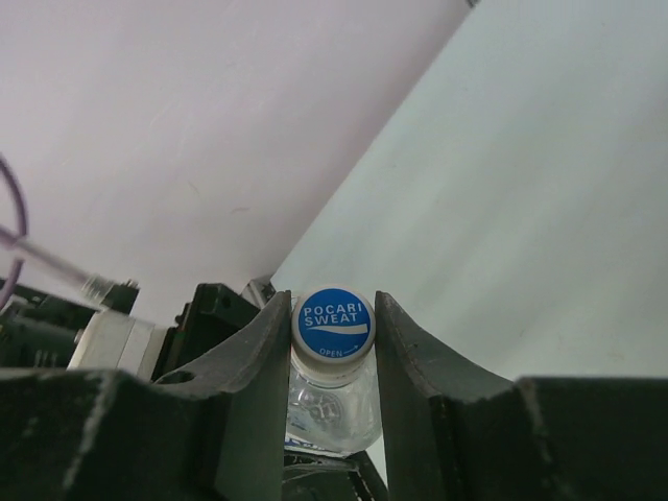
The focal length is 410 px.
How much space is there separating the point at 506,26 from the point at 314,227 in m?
0.482

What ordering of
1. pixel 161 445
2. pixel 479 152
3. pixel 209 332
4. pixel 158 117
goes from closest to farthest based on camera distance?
pixel 161 445 → pixel 209 332 → pixel 479 152 → pixel 158 117

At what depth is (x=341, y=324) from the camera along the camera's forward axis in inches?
4.28

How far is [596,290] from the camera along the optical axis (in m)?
0.399

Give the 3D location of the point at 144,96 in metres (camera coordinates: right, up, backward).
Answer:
(-0.314, 0.254, -0.656)

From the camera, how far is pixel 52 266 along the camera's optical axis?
20.9 centimetres

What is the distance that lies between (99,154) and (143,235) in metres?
0.160

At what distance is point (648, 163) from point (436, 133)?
0.323 metres

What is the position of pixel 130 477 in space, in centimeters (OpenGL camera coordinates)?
(-1.5, -1.7, -3.0)

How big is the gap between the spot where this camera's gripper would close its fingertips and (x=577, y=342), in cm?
34.4

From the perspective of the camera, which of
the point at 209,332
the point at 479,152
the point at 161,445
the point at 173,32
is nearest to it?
the point at 161,445

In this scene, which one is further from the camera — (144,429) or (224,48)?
(224,48)

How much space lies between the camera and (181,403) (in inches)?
1.31

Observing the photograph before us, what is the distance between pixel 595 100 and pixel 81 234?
808 millimetres

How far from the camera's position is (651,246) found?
1.252 ft

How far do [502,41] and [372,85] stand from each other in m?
0.254

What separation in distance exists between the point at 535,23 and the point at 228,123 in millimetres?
527

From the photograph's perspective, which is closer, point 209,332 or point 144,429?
point 144,429

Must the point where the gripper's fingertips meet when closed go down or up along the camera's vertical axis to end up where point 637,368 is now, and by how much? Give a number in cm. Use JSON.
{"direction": "down", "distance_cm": 8.4}

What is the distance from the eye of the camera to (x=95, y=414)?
0.033 metres

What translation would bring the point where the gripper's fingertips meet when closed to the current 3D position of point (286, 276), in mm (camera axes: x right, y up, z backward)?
(-103, -29, -669)

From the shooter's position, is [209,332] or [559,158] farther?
[559,158]

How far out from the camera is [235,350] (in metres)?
0.090

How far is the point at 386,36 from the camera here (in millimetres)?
780

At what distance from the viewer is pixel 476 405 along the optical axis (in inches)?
1.30

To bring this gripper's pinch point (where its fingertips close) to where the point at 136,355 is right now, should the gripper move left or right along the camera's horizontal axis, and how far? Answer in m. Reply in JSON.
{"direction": "left", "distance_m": 0.097}

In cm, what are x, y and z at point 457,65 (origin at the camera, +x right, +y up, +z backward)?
(21.0, 33.1, -71.4)
